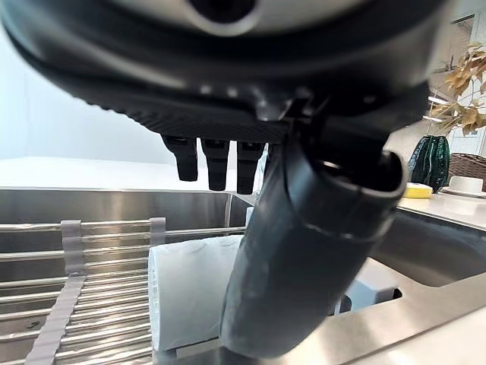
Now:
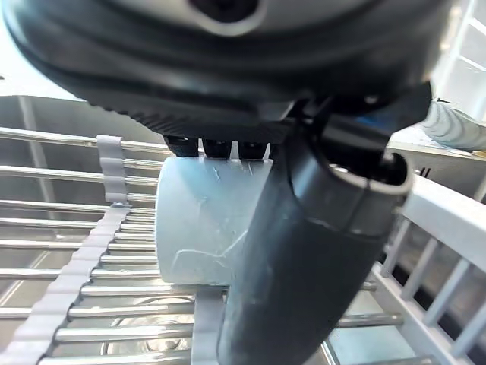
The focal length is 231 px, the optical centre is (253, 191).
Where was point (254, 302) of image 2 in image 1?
on the gripper
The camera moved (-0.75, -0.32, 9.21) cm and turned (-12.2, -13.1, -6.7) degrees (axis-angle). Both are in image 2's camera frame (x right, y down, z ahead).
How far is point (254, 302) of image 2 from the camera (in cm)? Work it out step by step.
In image 1: it moves with the camera, so can't triangulate
Estimated depth: about 6.8 cm
